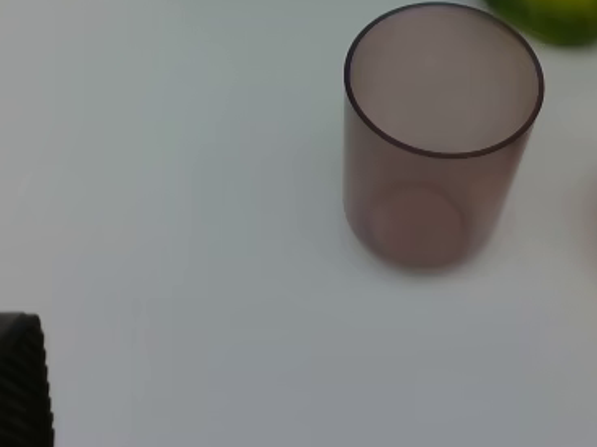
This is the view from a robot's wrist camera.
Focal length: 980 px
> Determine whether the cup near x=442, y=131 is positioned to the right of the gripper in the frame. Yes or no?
yes
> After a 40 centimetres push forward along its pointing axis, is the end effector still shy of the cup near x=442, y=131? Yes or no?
no
